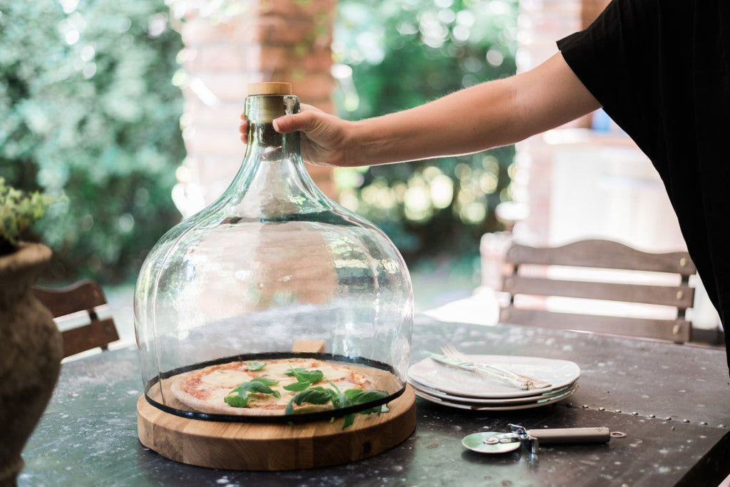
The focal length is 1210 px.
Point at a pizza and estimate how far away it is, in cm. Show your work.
Pixel: (272, 386)
Edge pixels: (172, 391), (376, 379)
Apparent span = √((376 − 172)² + (391 − 379)²) = 204 px
True span ≈ 25.9 cm
Distance = focal length × true span ÷ apparent span = 1210 × 25.9 ÷ 204 = 153.6 cm
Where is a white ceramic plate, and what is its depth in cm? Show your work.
Pixel: (490, 383)
Edge pixels: (411, 378), (579, 373)
Apparent span = √((579 − 411)² + (378 − 373)²) = 168 px
True span ≈ 23.5 cm
Distance = focal length × true span ÷ apparent span = 1210 × 23.5 ÷ 168 = 169.3 cm
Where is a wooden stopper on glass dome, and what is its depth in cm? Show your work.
Pixel: (269, 88)
Edge pixels: (248, 89), (291, 88)
Apparent span = √((291 − 248)² + (89 − 88)²) = 43 px
True span ≈ 5.5 cm
Distance = focal length × true span ÷ apparent span = 1210 × 5.5 ÷ 43 = 154.8 cm
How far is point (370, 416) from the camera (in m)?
1.486
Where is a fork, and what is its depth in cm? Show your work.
Pixel: (495, 369)
Edge pixels: (441, 349), (546, 387)
Apparent span = √((546 − 441)² + (387 − 349)²) = 112 px
True span ≈ 15.5 cm
Distance = focal length × true span ÷ apparent span = 1210 × 15.5 ÷ 112 = 167.5 cm
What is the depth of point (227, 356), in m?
1.695
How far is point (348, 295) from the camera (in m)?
1.622
